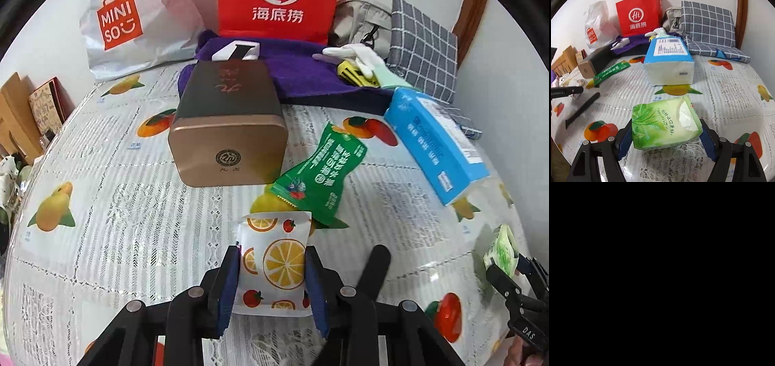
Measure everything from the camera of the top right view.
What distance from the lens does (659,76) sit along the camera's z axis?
175mm

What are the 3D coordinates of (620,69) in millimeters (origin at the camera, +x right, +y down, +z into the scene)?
(-125, -62, 253)

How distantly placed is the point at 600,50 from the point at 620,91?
19.9cm

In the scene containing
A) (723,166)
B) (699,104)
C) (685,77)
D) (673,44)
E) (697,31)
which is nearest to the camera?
(723,166)

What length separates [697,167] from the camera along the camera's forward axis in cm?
8.4

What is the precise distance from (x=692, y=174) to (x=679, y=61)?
0.546ft

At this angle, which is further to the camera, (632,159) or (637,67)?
(637,67)

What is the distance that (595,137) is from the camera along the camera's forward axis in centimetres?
11.8

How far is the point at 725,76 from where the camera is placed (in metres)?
0.201

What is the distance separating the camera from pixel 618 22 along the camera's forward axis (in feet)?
1.540

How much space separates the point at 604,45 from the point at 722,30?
63.0 centimetres

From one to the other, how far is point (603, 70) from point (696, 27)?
403 mm

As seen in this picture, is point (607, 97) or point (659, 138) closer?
point (659, 138)

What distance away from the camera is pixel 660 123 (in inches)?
3.77

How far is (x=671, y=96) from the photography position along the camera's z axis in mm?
169

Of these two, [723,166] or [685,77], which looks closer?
[723,166]

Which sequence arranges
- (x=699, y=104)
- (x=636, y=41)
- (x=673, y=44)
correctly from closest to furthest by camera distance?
1. (x=699, y=104)
2. (x=673, y=44)
3. (x=636, y=41)

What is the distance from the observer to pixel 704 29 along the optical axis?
0.325 metres

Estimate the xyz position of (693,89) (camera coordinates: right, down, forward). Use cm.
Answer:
(5.9, -0.3, 17.7)

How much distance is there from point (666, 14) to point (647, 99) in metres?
0.456

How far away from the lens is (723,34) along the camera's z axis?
0.318 metres

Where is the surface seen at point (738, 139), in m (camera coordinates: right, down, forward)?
(0.113, 0.073, 0.096)

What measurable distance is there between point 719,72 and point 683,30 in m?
0.248
